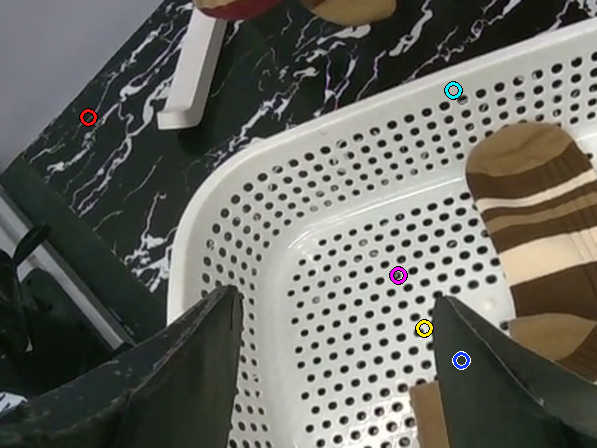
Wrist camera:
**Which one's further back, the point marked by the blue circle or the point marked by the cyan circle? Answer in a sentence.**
The point marked by the cyan circle lies farther out.

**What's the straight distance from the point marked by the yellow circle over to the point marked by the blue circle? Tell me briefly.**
Best guess: 271mm.

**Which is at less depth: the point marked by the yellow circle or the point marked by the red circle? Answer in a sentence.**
I'd say the point marked by the yellow circle.

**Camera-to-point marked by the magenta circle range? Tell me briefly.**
Roughly 407mm.

